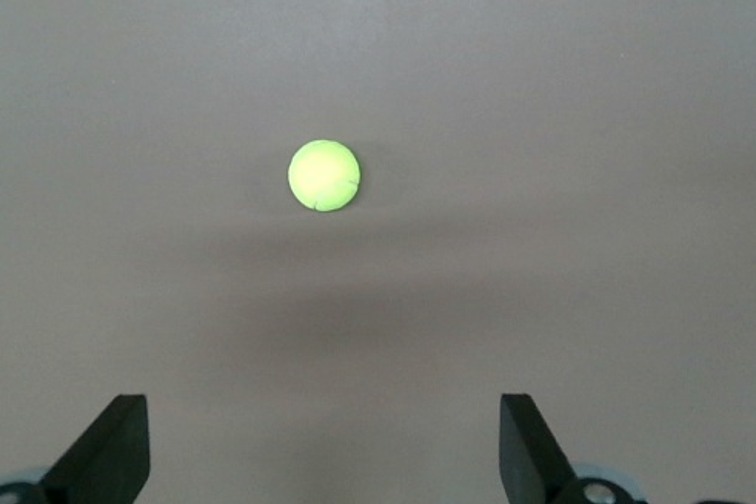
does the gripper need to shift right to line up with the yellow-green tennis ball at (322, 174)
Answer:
No
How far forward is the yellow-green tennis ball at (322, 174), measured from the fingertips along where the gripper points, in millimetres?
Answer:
Roughly 382 millimetres ahead of the tips.
